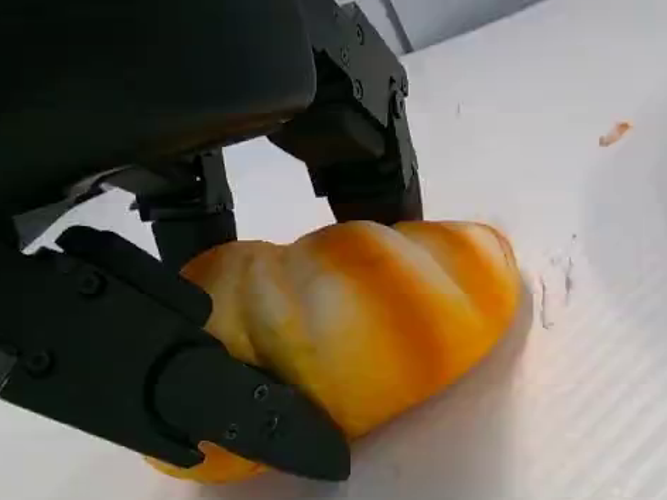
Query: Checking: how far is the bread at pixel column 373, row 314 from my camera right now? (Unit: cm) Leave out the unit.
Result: 11.4
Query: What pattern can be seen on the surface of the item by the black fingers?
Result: Orange and pale yellow bands
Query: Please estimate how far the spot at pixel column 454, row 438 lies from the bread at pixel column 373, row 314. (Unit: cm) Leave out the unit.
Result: 3.4
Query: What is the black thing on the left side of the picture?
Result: It is a robotic hand or gripper with jointed black fingers.
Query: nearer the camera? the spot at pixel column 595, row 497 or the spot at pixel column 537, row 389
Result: spot at pixel column 595, row 497
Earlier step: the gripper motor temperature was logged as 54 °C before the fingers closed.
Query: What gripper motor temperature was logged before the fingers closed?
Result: The gripper motor temperature was logged as 54 °C.
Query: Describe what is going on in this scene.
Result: A black robotic hand has its fingers around a golden-orange item that looks like a bread roll or croissant. The item is on a white surface that has a few small marks on it.
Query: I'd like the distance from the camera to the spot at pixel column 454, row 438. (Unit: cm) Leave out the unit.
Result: 12.1
